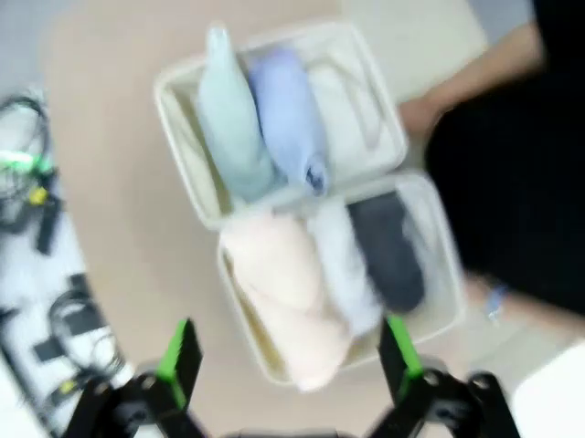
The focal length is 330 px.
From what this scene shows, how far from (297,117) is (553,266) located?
0.373 metres

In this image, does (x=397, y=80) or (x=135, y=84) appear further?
(x=397, y=80)

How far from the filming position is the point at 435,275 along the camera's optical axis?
1.529 feet

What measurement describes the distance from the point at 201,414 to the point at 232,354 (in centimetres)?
15.7

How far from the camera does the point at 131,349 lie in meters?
0.540

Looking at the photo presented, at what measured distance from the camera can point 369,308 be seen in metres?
0.459

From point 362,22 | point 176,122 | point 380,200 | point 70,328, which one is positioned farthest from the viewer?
point 362,22

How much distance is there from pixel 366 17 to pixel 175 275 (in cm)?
148.4

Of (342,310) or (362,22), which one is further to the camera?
(362,22)

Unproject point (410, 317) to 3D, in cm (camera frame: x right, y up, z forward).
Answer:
(17.9, -14.1, 47.4)

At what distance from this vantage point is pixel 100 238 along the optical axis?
0.526 meters

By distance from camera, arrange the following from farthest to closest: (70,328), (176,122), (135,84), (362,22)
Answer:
1. (362,22)
2. (70,328)
3. (135,84)
4. (176,122)

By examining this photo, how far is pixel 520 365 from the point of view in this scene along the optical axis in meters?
1.498

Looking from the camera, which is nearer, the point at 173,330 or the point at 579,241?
the point at 579,241

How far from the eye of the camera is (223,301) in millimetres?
534

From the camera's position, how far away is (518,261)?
0.382 m

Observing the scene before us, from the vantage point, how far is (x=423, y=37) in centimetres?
137.8

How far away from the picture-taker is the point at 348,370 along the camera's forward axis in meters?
0.543

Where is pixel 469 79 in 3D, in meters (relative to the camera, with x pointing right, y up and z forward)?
(0.277, 0.229, 0.438)

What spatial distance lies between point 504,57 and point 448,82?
13.2cm

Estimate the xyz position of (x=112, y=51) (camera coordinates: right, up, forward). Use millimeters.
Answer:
(-343, 330, 506)

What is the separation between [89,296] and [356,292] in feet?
1.993

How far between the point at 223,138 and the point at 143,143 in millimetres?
192
